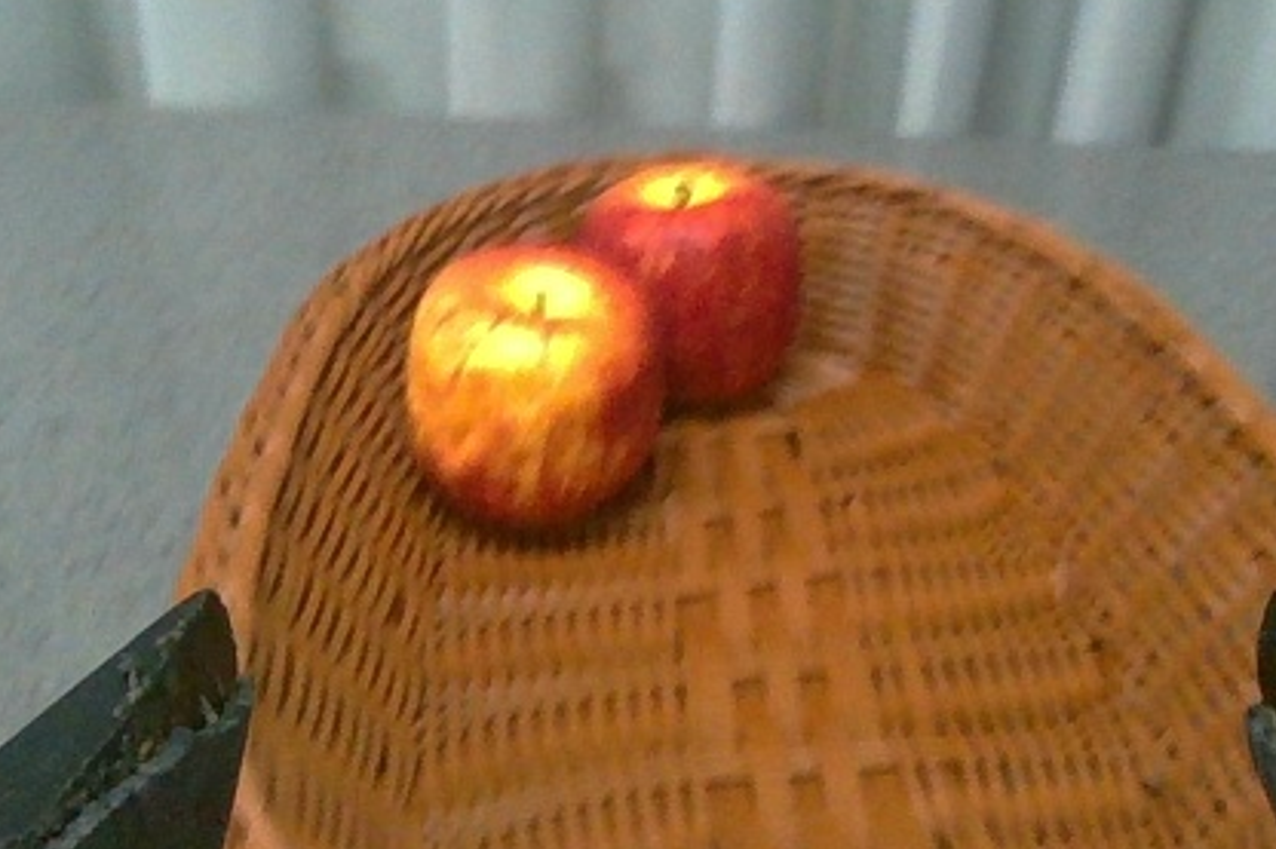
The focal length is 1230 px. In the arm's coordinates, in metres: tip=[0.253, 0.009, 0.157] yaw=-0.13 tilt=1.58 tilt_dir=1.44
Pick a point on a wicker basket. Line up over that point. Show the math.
Wicker basket: at (835, 755)
Spot straight below the gripper: below the picture
Error right in the picture ≈ 0.044 m
Error up in the picture ≈ 0.112 m
Picture right, in the arm's axes = (cos(yaw), sin(yaw)) = (cos(-0.13), sin(-0.13)) = (0.992, -0.130)
Picture up, in the arm's axes = (-sin(yaw), cos(yaw)) = (0.130, 0.992)
Move = error right · picture right + error up · picture up = 0.044 · (0.992, -0.130) + 0.112 · (0.130, 0.992) = (0.058, 0.105) m
Target = tip + move = (0.253, 0.009) + (0.058, 0.105) = (0.311, 0.114) m
Distance to move = √(0.058² + 0.105²) = 0.120 m
Already lined up (within 0.02 m)? 0.120 ≥ 0.02, so no
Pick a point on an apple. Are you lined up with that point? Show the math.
Apple: at (535, 363)
Spot straight below the gripper: below the picture
Error right in the picture ≈ -0.026 m
Error up in the picture ≈ 0.176 m
Picture right, in the arm's axes = (cos(yaw), sin(yaw)) = (cos(-0.13), sin(-0.13)) = (0.992, -0.130)
Picture up, in the arm's axes = (-sin(yaw), cos(yaw)) = (0.130, 0.992)
Move = error right · picture right + error up · picture up = -0.026 · (0.992, -0.130) + 0.176 · (0.130, 0.992) = (-0.003, 0.178) m
Target = tip + move = (0.253, 0.009) + (-0.003, 0.178) = (0.250, 0.187) m
Distance to move = √((-0.003)² + 0.178²) = 0.178 m
Lined up (within 0.02 m)? 0.178 ≥ 0.02, so no
